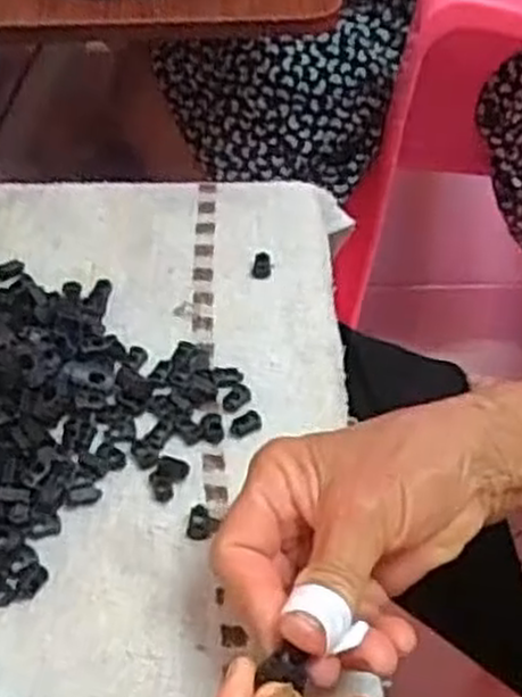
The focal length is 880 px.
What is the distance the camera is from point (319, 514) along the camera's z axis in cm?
33.1

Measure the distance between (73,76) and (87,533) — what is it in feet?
2.183

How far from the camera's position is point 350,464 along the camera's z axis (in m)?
0.333

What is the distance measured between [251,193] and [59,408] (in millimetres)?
192

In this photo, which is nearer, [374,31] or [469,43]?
[469,43]

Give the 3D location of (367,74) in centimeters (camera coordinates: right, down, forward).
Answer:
(9.5, -24.4, 79.4)

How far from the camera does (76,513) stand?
0.399 metres

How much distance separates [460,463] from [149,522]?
0.480ft

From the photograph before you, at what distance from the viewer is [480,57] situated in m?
0.732

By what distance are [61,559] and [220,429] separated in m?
0.096

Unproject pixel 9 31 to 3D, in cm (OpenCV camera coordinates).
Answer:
(-17.1, -21.5, 60.0)

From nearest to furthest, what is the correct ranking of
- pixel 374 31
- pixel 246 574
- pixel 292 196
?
pixel 246 574 → pixel 292 196 → pixel 374 31

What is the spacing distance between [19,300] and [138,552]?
15.6 centimetres

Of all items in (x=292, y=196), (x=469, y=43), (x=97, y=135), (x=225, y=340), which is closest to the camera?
(x=225, y=340)

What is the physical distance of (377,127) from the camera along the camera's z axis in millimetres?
807

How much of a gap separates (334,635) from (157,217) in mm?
298

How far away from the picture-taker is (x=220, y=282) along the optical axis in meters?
0.489

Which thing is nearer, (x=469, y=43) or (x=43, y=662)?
(x=43, y=662)

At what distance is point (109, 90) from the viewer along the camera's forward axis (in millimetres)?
929

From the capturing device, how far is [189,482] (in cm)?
41.2

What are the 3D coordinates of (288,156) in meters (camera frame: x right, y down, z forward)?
(0.026, -0.181, 0.836)

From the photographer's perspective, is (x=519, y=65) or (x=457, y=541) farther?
(x=519, y=65)

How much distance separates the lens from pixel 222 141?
0.835 m
